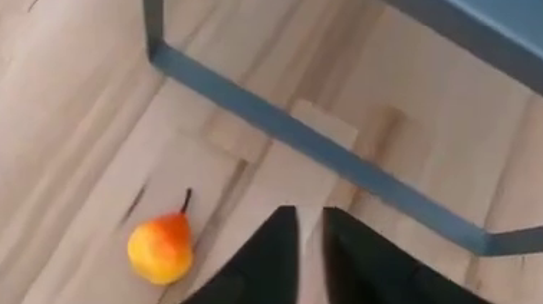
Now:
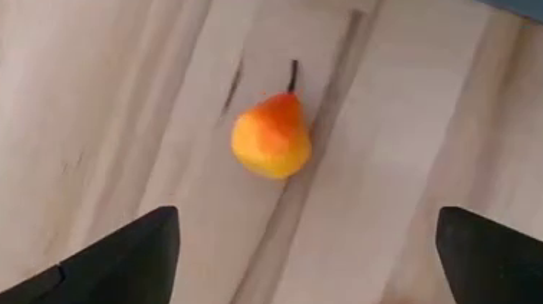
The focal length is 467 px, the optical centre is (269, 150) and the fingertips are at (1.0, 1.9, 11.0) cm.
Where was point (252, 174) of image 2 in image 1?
[139, 277]
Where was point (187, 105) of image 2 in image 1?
[93, 209]
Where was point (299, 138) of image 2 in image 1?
[184, 252]
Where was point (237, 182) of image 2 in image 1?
[122, 283]
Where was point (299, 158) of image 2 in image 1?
[181, 269]
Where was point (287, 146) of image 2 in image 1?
[174, 257]
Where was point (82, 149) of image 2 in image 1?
out of view
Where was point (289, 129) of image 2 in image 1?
[178, 243]
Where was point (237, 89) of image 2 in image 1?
[139, 203]
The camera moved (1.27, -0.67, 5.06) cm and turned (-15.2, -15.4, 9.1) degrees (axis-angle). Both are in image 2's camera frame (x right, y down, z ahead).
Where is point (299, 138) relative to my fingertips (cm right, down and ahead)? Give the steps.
Match in image 1: (184, 252)
Lens distortion: small
With the camera's turn undone = (184, 252) rotated by (15.2, 15.4, -9.1) degrees = (318, 128)
Shift in x = 318 - 299 = 19 px
Pixels from centre = 318 - 269 = 49 px
Depth = (focal length * move right - pixels from centre * move ahead) / shift = (467 * 1.27 - 49 * 5.06) / 19 = (593.09 - 247.94) / 19 = 345.15 / 19 = 18.2 cm
Right of the camera = (x - centre x) * depth / focal length = (299 - 269) * 18.2 / 467 = 1.2 cm
Down from the camera = (y - centre y) * depth / focal length = (138 - 150) * 18.2 / 467 = -0.5 cm
From the fingertips = (right, down, depth) - fingertips = (1.2, -0.5, 18.2) - (1.0, 1.9, 11.0) = (0.2, -2.4, 7.2) cm
Would closing now pinch that exact spot? no
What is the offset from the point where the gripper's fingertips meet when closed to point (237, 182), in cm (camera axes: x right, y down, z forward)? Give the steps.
Match in image 1: (122, 283)
Lens distortion: small
With the camera's turn undone = (122, 283) rotated by (15.2, 15.4, -9.1) degrees = (267, 163)
Shift in x = 267 - 237 = 30 px
Pixels from centre = 267 - 269 = -2 px
Depth = (focal length * move right - pixels from centre * move ahead) / shift = (467 * 1.27 - (-2) * 5.06) / 30 = (593.09 - (-10.12)) / 30 = 603.21 / 30 = 20.1 cm
Right of the camera = (x - centre x) * depth / focal length = (237 - 269) * 20.1 / 467 = -1.4 cm
Down from the camera = (y - centre y) * depth / focal length = (182 - 150) * 20.1 / 467 = 1.4 cm
From the fingertips = (right, down, depth) - fingertips = (-1.4, 1.4, 20.1) - (1.0, 1.9, 11.0) = (-2.4, -0.5, 9.1) cm
Would closing now pinch that exact spot? no
